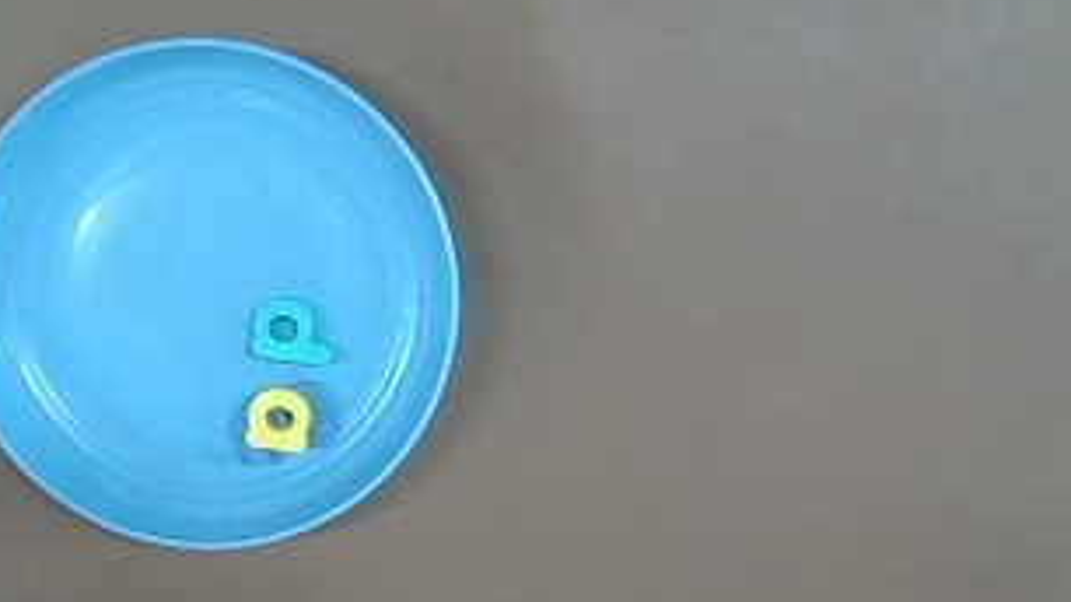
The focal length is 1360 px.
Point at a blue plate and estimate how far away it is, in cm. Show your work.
Pixel: (120, 253)
Edges: (203, 40), (203, 547)
Span in the image = 547 - 40 = 507 px
Real span ≈ 19.8 cm
Depth = focal length · real span / span in the image = 1360 · 19.8 / 507 = 53.1 cm
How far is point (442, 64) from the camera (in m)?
0.537
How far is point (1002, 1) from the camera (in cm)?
54.2
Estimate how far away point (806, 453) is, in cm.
56.8
